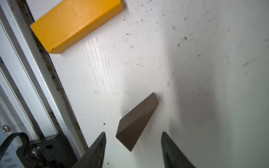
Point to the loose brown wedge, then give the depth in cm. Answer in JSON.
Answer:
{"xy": [136, 121], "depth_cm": 10.0}

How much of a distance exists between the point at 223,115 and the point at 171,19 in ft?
0.448

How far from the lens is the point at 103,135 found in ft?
0.291

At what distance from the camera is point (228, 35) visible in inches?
4.20

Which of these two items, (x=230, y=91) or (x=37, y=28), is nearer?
(x=37, y=28)

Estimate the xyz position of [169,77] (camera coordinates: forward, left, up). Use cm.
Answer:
(11.8, -4.5, 0.6)

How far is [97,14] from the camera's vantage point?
0.091 metres

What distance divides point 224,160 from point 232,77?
12.2 cm

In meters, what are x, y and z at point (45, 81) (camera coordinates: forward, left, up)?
(0.122, 0.114, 0.002)

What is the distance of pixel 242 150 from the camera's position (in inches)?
5.50

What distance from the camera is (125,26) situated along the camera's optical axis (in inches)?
4.17

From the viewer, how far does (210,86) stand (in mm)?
120

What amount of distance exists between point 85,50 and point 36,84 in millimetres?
80

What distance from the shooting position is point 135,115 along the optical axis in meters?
0.108

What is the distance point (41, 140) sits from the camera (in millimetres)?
128

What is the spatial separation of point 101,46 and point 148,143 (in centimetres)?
14.0
